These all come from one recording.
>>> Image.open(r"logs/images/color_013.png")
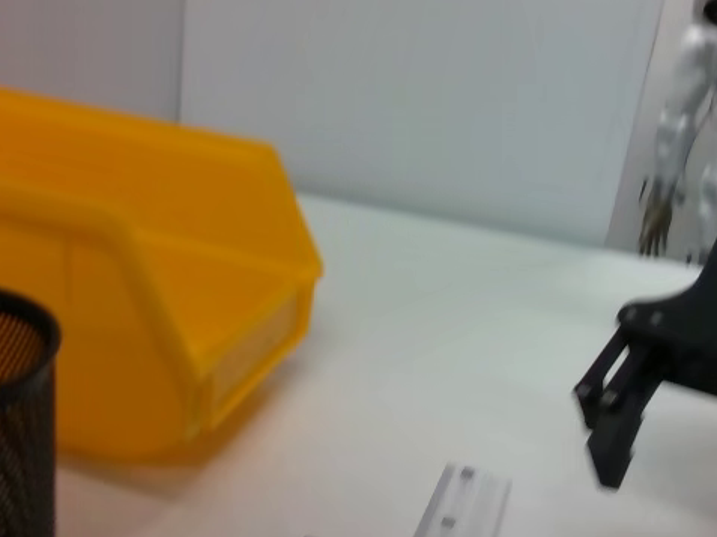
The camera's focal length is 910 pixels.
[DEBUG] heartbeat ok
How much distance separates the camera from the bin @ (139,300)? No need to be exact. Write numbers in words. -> thirty-five centimetres
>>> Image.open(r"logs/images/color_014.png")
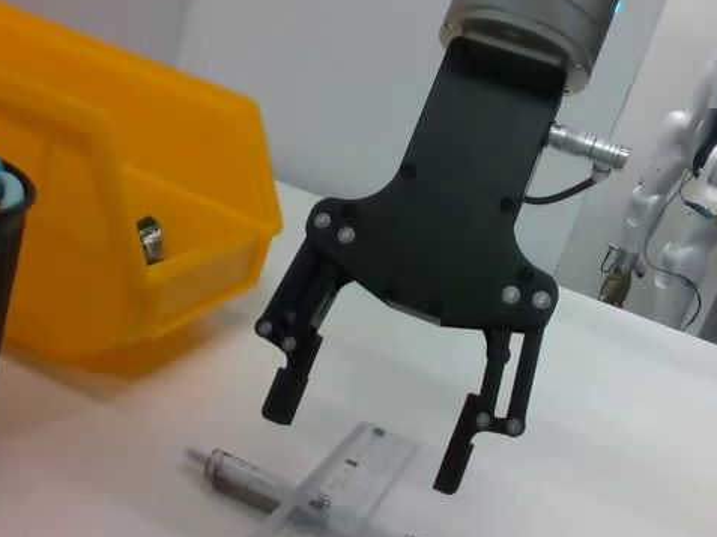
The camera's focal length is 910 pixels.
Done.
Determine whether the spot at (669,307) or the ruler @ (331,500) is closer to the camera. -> the ruler @ (331,500)
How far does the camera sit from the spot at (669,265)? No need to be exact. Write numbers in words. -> one hundred ninety-one centimetres
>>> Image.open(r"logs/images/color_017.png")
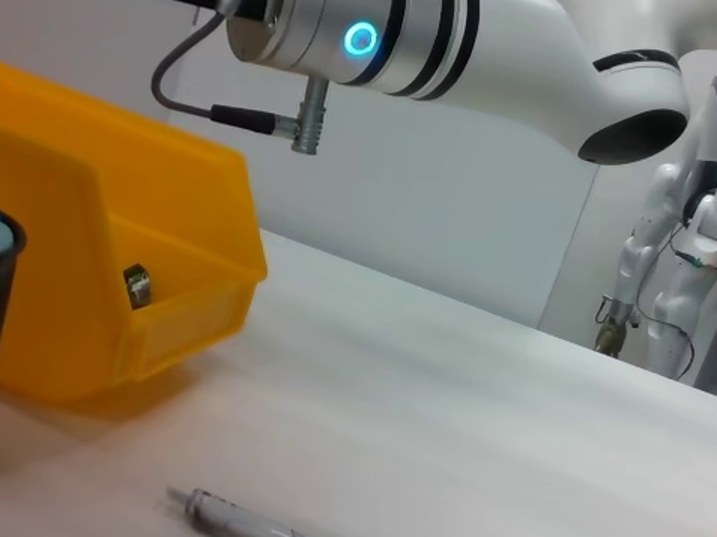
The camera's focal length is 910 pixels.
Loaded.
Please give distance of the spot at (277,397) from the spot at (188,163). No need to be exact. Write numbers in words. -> fourteen centimetres
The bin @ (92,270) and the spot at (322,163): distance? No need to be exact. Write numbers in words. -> forty-seven centimetres
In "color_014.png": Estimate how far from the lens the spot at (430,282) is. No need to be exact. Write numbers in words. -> thirty centimetres
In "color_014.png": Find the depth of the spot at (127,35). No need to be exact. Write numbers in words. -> seventy-six centimetres
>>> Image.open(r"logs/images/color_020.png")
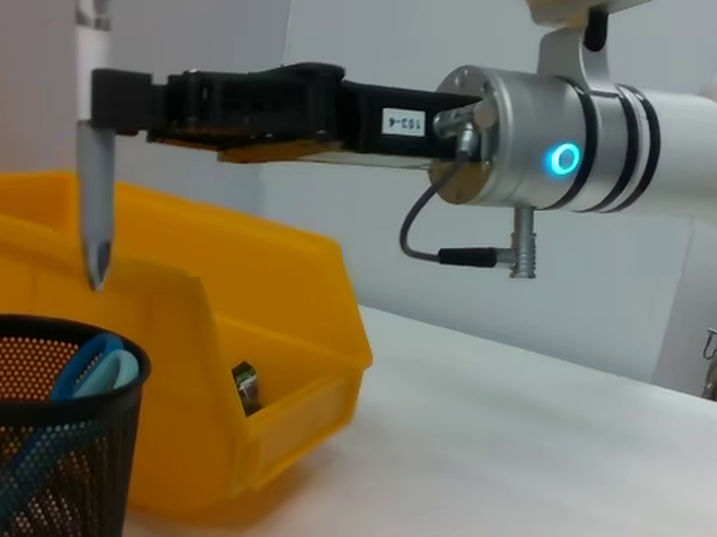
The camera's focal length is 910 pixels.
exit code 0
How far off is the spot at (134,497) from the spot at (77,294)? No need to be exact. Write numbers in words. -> ten centimetres
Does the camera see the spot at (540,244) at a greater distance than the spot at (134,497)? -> yes
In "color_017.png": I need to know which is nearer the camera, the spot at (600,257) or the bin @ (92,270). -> the bin @ (92,270)
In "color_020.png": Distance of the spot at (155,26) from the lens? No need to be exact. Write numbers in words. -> sixty-six centimetres
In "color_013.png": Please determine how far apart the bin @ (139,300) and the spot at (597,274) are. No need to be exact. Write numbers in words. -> forty-four centimetres
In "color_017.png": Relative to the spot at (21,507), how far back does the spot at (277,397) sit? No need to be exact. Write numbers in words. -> sixteen centimetres
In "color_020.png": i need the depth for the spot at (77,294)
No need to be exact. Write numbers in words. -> forty-two centimetres
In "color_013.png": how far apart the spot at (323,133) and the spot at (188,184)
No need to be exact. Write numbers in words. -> thirty-five centimetres
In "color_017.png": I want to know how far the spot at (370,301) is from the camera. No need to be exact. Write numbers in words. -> seventy-four centimetres
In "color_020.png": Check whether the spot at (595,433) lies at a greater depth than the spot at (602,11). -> yes
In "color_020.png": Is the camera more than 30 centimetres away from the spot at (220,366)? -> yes
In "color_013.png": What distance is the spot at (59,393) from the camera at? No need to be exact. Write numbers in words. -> thirty-eight centimetres
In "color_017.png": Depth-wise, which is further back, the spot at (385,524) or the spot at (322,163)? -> the spot at (322,163)
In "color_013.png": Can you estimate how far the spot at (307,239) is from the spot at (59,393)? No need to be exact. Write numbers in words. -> fourteen centimetres
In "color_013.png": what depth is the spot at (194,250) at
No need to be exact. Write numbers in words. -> forty-eight centimetres
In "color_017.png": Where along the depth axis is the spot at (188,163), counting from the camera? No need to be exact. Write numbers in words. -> fifty-one centimetres
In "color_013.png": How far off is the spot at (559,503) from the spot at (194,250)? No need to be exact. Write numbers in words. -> twenty-two centimetres
